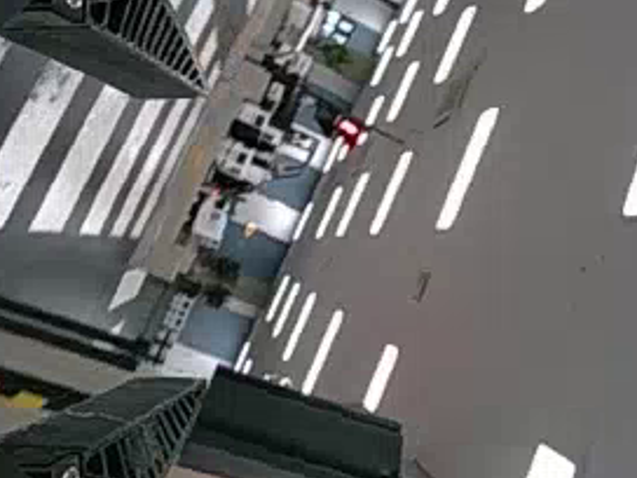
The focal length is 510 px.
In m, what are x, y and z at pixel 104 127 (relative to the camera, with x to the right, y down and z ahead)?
(-1.328, -0.702, 3.394)

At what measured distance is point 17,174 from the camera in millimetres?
2564

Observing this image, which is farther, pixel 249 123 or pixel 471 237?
pixel 249 123

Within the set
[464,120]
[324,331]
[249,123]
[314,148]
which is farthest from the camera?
[314,148]

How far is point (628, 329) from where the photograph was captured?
1974 mm

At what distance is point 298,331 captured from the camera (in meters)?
8.701

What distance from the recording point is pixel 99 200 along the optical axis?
396.8 cm

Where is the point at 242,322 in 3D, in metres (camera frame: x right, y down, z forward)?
(-1.846, 2.084, 13.098)

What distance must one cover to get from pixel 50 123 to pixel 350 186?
746.8 centimetres

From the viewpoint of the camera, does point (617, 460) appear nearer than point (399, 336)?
Yes

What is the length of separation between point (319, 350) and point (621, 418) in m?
5.183

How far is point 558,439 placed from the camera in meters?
2.113

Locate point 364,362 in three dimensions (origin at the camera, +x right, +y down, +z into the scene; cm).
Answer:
(45.9, 120.6, 496.0)

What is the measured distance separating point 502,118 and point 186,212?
4067 millimetres

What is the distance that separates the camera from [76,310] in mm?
4755

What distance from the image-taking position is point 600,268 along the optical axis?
2291 millimetres

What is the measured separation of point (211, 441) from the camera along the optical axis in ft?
5.021

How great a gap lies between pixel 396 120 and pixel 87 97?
6076 mm

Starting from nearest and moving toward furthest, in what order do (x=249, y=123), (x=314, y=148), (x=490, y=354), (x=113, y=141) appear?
(x=490, y=354) → (x=113, y=141) → (x=249, y=123) → (x=314, y=148)

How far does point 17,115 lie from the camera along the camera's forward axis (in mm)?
2316

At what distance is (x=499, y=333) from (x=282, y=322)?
789.1cm

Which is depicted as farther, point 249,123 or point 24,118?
point 249,123

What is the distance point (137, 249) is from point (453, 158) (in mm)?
3756
